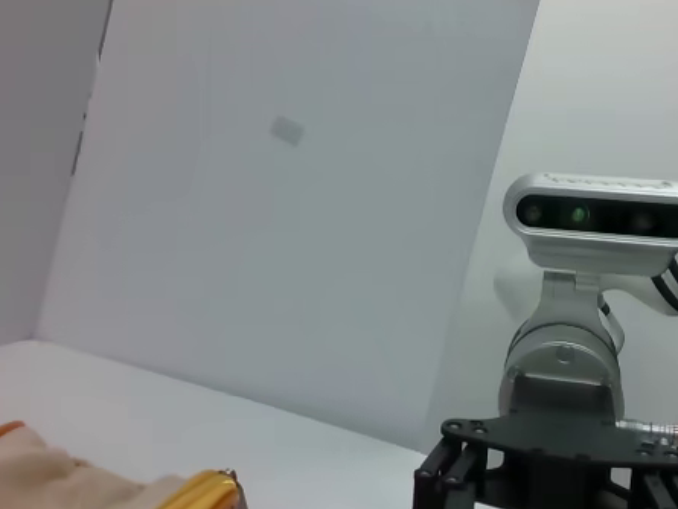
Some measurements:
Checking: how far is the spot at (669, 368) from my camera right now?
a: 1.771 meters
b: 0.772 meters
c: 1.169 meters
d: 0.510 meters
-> a: 1.771 meters
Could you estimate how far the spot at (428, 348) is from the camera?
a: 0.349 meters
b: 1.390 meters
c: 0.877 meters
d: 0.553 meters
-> c: 0.877 meters
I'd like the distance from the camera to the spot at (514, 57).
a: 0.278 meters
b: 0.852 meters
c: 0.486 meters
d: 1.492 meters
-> b: 0.852 meters
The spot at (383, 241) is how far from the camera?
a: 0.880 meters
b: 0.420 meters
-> a: 0.880 meters
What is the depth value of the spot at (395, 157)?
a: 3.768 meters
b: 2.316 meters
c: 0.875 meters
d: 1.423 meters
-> c: 0.875 meters
